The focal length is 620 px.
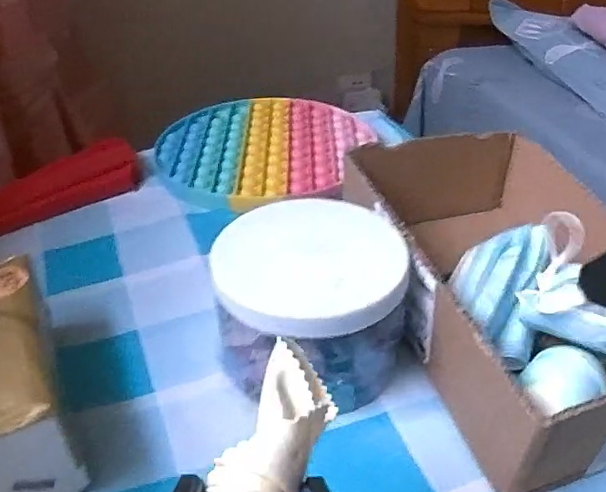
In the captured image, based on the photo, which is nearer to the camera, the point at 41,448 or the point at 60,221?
the point at 41,448

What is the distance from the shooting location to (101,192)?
19.33 inches

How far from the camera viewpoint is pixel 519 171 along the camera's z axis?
426 mm

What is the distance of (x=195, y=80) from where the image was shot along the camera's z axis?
4.038 feet

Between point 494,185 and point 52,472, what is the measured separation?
35.2cm

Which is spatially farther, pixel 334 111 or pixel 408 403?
pixel 334 111

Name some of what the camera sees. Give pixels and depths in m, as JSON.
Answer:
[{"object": "rolled cream cloth", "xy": [274, 451], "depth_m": 0.146}, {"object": "white lid", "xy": [309, 268], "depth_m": 0.296}, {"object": "pale blue soft ball", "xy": [565, 376], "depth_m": 0.259}, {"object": "rainbow pop-it disc", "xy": [261, 143], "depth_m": 0.542}, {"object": "open cardboard box", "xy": [553, 451], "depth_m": 0.237}]

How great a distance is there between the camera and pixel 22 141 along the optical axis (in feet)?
2.148

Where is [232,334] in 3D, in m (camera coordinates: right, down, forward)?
(-0.035, 0.043, 0.303)

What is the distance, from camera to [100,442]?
0.295 meters

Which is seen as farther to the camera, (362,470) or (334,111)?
(334,111)

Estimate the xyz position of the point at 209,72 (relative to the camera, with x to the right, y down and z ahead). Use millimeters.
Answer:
(-185, -359, 1233)

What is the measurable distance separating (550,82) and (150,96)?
769 millimetres

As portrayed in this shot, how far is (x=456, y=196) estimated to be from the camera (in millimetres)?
438

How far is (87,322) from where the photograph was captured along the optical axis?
0.372 metres

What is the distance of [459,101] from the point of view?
3.536 feet

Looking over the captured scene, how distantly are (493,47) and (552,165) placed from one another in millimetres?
892

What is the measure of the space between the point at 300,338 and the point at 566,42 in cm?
97.9
